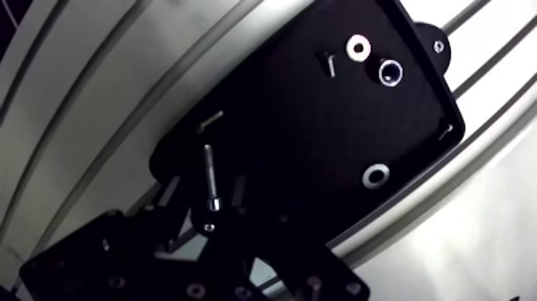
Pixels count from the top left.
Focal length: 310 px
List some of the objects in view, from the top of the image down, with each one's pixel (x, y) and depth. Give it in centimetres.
silver washer: [356, 39], 18.1 cm
small silver screw: [439, 46], 17.8 cm
silver washer: [393, 81], 18.5 cm
black plastic tray: [344, 106], 20.4 cm
silver washer: [381, 167], 22.7 cm

